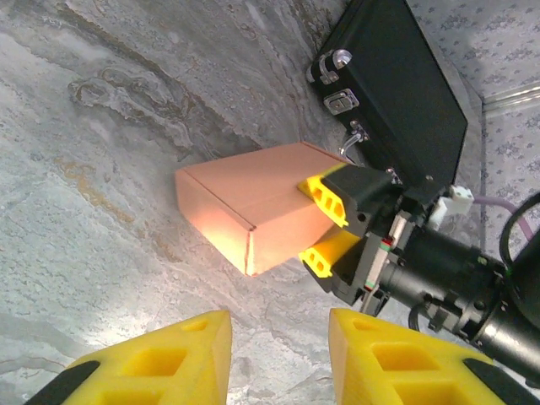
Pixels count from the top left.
How far must the arm move sideways so the gripper is aligned with the box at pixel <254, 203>?
Answer:
Left: 1.7 centimetres.
Please report the left/right offset of the black case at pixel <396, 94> from the gripper.
(1) left: 15.4 centimetres
(2) right: 15.4 centimetres
Answer:
(2)
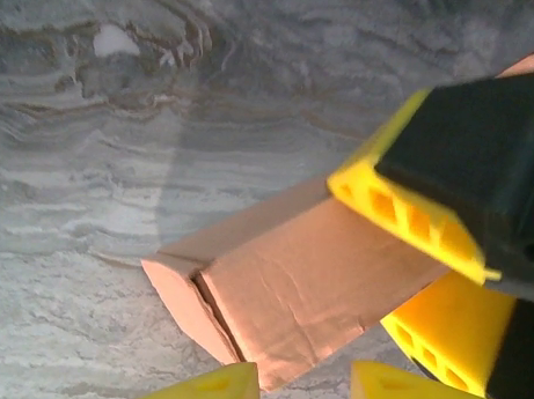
How far must the arm move sideways so the gripper is aligned with the paper box at pixel <309, 279>?
Answer:
Right: 0.2 centimetres.
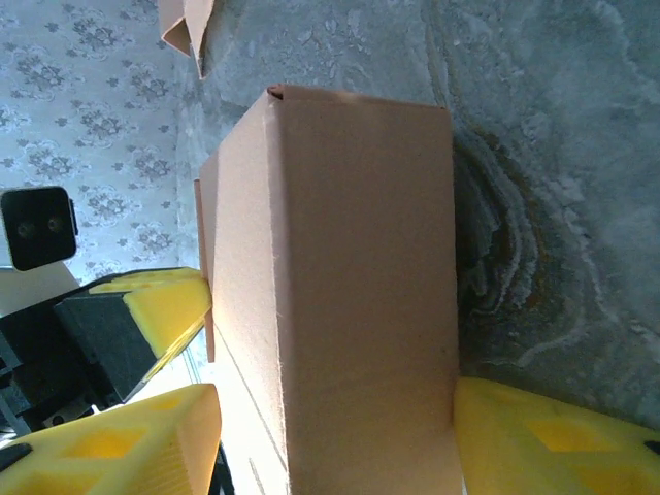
How far must the arm move sideways so the gripper is aligned with the box at pixel <351, 289>?
Answer:
Right: 0.3 centimetres.
